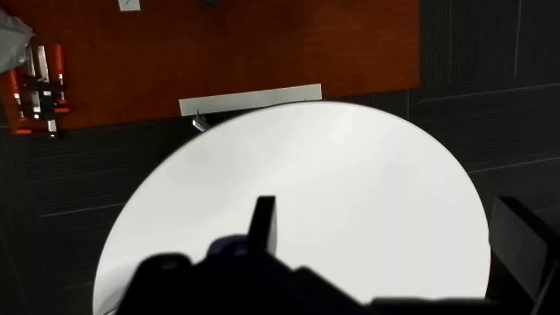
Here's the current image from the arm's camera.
depth from camera for the table at [348, 160]
(Unit: centimeters)
(Use 'NOT_FOUND' if it's out of view.)
54 centimeters, roughly.
